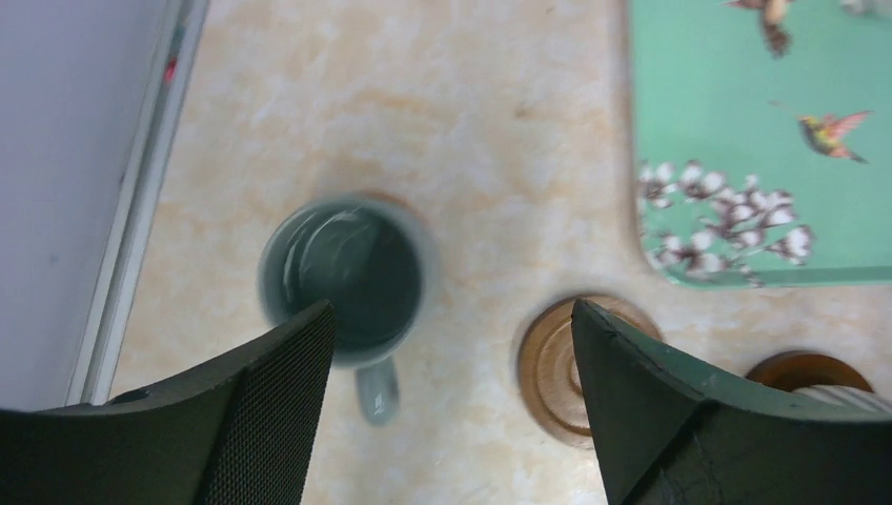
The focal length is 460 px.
Left or right: where is the tray @ (763, 105) relative to the jaws?
right

Estimate how far the handle @ (376, 378) sits to the left or right of the gripper tips.
left by 42 millimeters

How far to go forward till I'm level with the handle @ (376, 378)?
26 millimeters

How much farther forward along the approach axis is the tray @ (763, 105) than the fingertips?
215 millimeters

